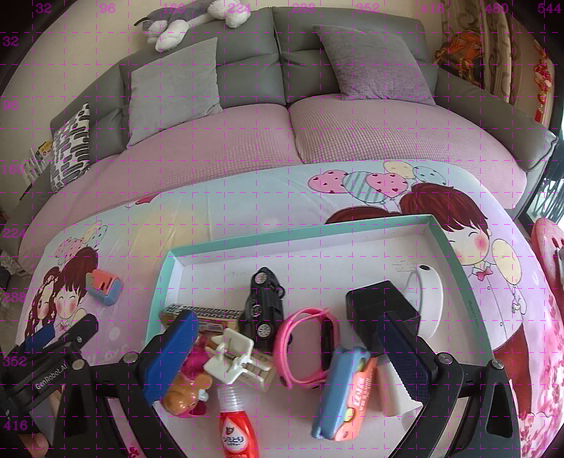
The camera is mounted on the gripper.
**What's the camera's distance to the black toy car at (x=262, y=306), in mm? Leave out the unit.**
159

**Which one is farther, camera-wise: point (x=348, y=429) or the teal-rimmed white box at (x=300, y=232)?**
teal-rimmed white box at (x=300, y=232)

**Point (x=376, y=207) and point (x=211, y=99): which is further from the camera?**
point (x=211, y=99)

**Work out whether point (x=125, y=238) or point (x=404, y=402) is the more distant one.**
point (x=125, y=238)

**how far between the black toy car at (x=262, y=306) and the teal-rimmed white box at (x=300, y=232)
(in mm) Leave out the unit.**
84

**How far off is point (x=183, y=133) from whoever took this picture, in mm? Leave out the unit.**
538

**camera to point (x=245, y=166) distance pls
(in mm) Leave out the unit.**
387

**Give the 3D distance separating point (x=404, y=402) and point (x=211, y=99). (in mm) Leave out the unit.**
879

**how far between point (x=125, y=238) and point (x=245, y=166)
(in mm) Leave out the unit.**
253

